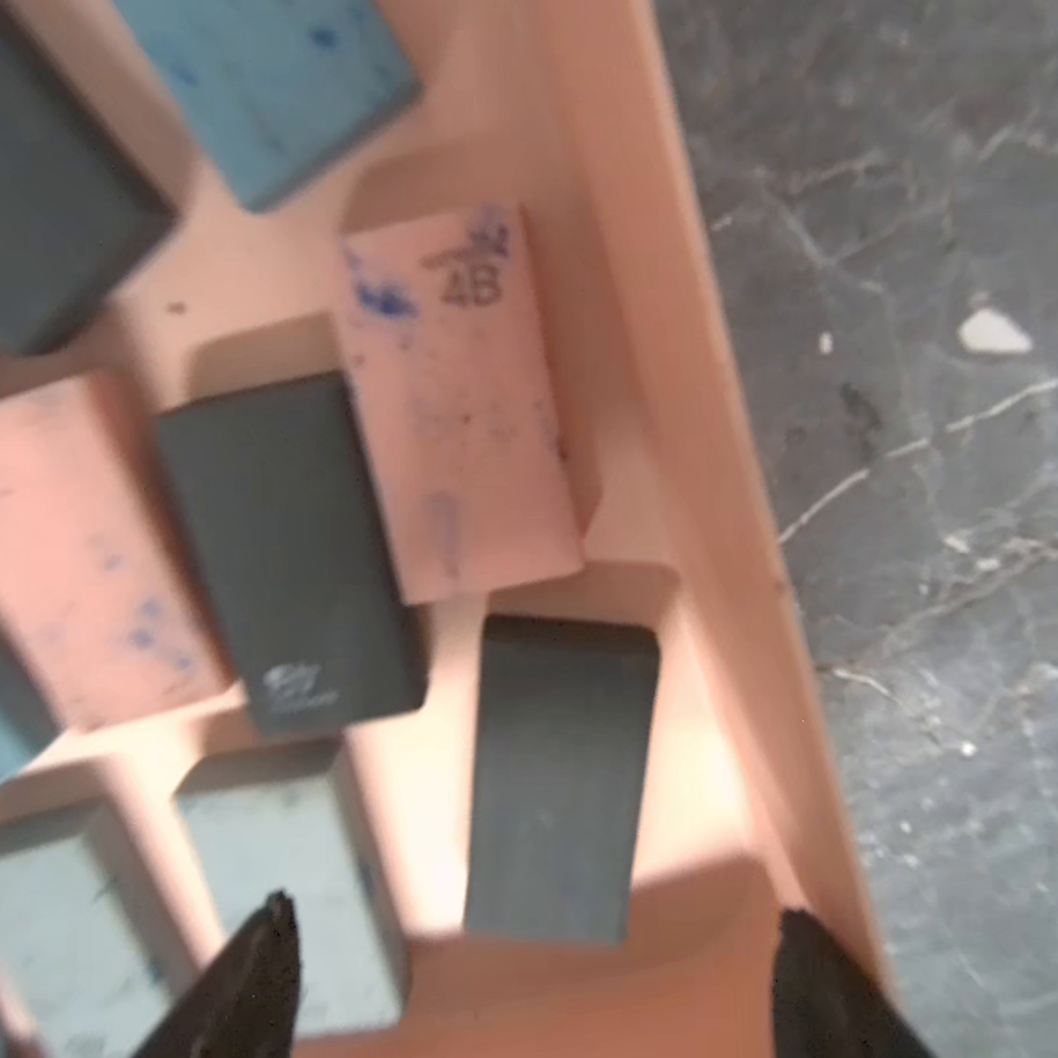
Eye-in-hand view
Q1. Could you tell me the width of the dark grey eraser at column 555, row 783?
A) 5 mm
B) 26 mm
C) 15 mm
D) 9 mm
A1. B)

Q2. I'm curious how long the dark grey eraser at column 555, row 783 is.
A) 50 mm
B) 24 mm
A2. A)

